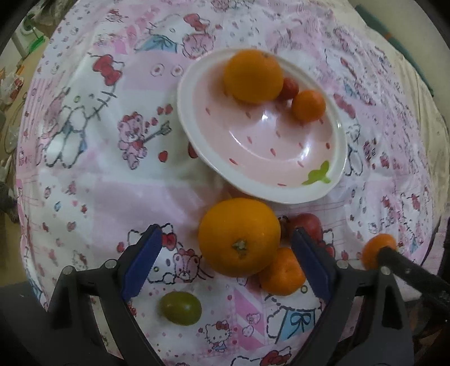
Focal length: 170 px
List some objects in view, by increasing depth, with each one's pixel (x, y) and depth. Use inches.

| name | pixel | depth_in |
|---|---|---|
| green oval fruit | [180, 308] | 3.9 |
| large orange fruit | [238, 237] | 4.1 |
| large orange fruit | [284, 275] | 4.7 |
| red round fruit | [312, 224] | 5.5 |
| large orange fruit | [252, 76] | 5.6 |
| large orange fruit | [308, 105] | 6.4 |
| pink white bowl | [261, 150] | 6.7 |
| red round fruit | [290, 89] | 6.7 |

